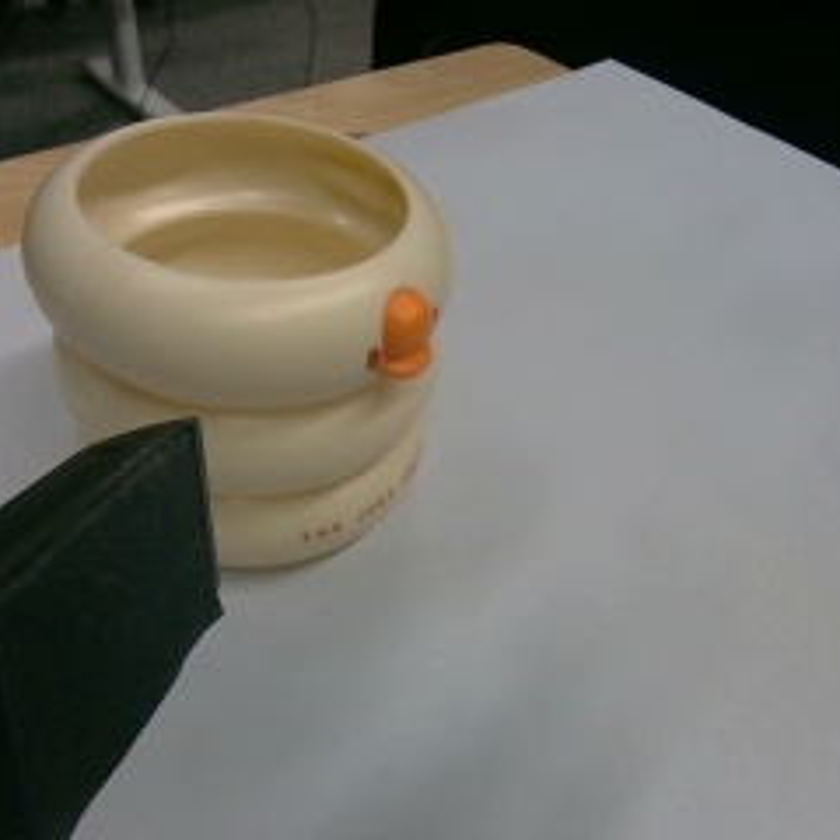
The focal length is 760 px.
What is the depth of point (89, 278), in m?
0.162
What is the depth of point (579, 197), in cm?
43.2
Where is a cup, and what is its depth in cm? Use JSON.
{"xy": [239, 334], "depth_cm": 16.2}
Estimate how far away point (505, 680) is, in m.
0.219
